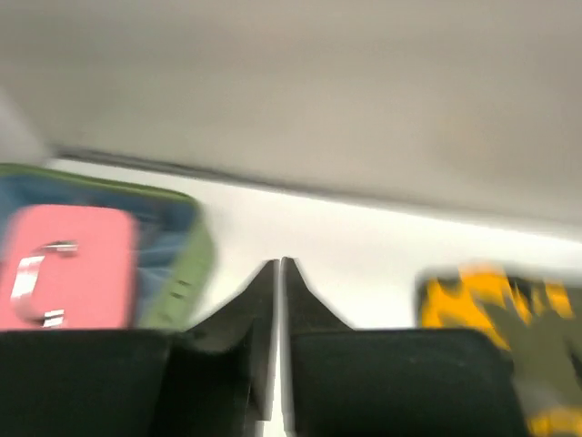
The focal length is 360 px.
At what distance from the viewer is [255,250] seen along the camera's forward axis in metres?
0.558

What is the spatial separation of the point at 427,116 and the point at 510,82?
0.332 ft

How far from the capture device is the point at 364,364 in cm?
3.2

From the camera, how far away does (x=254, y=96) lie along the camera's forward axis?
54.5cm

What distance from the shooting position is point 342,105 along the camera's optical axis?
1.682ft

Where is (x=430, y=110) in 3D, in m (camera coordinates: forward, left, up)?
(0.481, -0.185, 0.148)

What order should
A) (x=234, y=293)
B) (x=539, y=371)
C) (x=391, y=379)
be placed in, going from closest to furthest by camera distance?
(x=391, y=379)
(x=539, y=371)
(x=234, y=293)

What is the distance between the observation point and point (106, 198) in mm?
548

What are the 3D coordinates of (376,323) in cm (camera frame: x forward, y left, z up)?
(48.0, -11.1, -13.7)

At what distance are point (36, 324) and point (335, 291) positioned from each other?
35.0 centimetres

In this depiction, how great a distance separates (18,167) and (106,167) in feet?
0.538

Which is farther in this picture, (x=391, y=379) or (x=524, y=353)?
(x=524, y=353)

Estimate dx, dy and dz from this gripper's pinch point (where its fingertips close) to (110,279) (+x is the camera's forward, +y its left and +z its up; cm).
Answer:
(23.2, 18.9, -4.4)

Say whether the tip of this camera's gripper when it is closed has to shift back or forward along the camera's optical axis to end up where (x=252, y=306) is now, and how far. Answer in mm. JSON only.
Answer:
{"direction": "back", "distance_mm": 54}

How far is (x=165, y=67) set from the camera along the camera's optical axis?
0.550 m

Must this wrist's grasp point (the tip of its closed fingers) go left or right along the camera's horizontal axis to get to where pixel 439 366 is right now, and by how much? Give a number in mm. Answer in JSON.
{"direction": "right", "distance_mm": 18}

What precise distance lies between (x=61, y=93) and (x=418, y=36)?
2.037ft

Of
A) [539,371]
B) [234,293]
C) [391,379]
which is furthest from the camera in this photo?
[234,293]

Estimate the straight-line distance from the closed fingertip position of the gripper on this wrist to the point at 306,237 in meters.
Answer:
0.423

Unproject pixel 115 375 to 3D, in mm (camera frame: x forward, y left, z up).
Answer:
(31, 16, -14)

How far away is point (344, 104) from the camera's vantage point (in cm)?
51.1

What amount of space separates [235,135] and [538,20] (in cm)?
43.4

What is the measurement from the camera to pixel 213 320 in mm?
87

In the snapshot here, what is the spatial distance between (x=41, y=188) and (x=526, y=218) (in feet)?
2.576

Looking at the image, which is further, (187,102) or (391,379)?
(187,102)

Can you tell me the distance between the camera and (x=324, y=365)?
0.032 m

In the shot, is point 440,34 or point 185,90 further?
point 185,90
